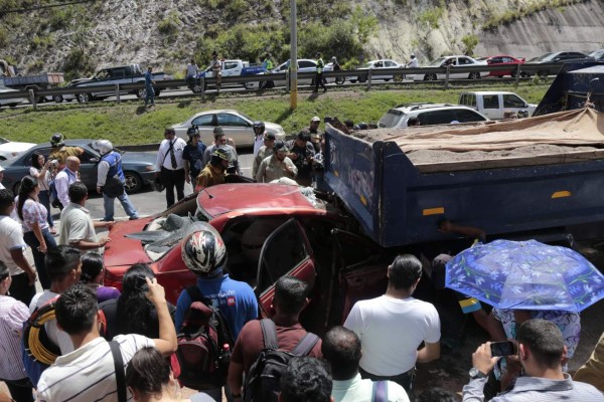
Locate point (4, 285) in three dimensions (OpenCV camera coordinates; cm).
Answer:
(-204, 58, 375)

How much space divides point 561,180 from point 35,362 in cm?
467

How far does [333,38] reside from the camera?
36.1 m

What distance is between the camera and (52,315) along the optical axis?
313 centimetres

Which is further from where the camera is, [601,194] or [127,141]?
[127,141]

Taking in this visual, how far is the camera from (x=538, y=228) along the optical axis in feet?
17.5

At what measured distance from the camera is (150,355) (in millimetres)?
2490

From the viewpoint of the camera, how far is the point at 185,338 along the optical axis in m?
3.32

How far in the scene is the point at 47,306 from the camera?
10.4ft

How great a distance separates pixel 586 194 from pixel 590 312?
1.43 m

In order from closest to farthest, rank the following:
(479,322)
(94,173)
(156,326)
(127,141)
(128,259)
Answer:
(156,326), (479,322), (128,259), (94,173), (127,141)

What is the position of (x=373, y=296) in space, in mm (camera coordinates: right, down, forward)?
(658, 878, 5004)

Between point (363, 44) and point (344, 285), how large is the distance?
34.8 m

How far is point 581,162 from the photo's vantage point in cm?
523

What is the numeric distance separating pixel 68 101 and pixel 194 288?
2406cm

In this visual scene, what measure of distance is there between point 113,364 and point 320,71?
20563mm

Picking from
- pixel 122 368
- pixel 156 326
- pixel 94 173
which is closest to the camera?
pixel 122 368

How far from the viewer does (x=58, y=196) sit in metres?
7.69

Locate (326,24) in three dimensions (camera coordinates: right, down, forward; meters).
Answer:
(1.73, -12.37, 38.34)

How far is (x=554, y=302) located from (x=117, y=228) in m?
4.63

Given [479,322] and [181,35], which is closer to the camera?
[479,322]

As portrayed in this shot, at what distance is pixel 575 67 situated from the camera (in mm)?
7629

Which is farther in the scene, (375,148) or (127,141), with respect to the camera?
(127,141)
